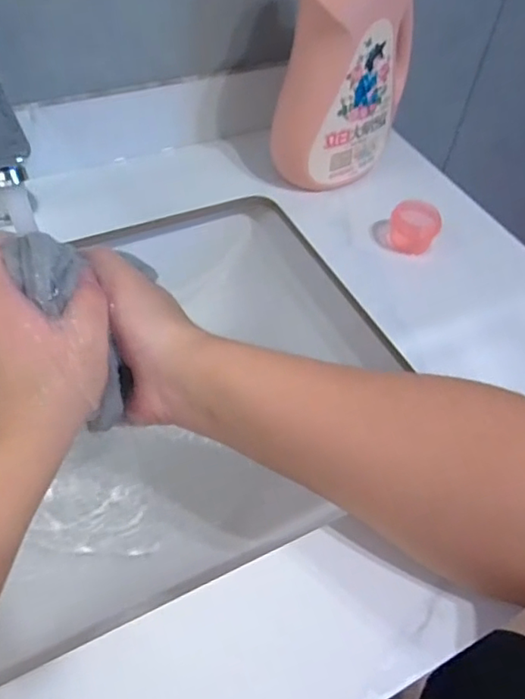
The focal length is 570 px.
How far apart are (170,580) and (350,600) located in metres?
0.142

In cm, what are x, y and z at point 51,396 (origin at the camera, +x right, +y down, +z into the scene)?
(-11.7, 2.6, 31.8)

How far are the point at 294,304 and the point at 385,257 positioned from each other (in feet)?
0.296

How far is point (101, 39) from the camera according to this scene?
490 mm

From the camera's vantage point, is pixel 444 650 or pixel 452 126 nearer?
pixel 444 650

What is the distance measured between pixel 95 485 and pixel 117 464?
0.024 metres

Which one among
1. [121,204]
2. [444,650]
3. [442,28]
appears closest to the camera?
[444,650]

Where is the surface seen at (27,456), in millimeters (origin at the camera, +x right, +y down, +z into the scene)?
(-125, 57, 303)

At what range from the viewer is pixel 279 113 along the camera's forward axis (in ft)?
1.645

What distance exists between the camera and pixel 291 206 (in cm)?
52.5

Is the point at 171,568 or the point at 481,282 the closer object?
the point at 171,568

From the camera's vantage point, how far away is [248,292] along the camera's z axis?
542 mm

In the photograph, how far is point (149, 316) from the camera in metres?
0.356

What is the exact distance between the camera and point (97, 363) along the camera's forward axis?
33.8 centimetres

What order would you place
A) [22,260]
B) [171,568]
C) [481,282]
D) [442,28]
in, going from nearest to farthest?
[22,260]
[171,568]
[481,282]
[442,28]

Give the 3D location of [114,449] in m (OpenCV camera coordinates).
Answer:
(-0.124, 0.084, 0.478)

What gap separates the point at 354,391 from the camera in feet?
1.024

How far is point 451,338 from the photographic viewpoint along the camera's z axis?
433mm

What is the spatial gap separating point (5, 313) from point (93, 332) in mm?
48

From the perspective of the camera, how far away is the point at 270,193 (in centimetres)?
53.7

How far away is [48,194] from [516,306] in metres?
0.405

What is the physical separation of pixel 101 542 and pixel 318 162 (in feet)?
1.198

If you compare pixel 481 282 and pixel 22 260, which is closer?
pixel 22 260
